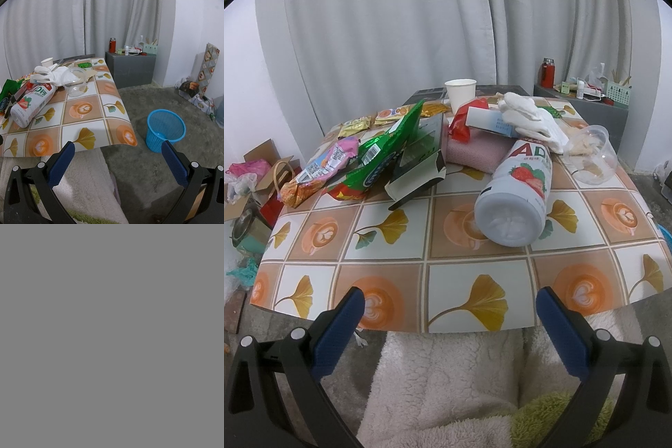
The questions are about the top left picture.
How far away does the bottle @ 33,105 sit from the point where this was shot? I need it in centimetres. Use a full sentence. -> The estimated depth of the bottle @ 33,105 from the camera is 20.7 centimetres.
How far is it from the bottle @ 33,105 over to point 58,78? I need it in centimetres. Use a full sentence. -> The estimated distance from point 58,78 to the bottle @ 33,105 is 11.9 centimetres.
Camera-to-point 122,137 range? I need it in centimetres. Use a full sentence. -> Point 122,137 is at a depth of 20.1 centimetres.
